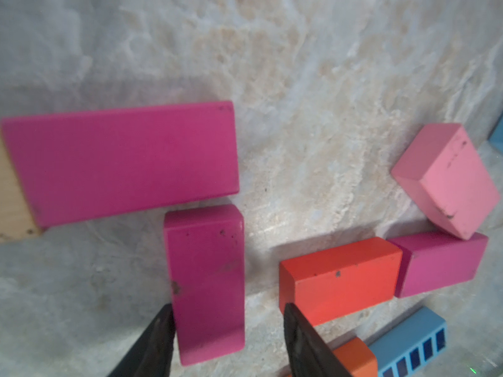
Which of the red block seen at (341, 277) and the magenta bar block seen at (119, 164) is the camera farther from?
the red block
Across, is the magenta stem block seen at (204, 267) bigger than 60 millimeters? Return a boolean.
false
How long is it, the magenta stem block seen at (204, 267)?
~63 millimeters
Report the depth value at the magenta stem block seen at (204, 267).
~79 millimeters
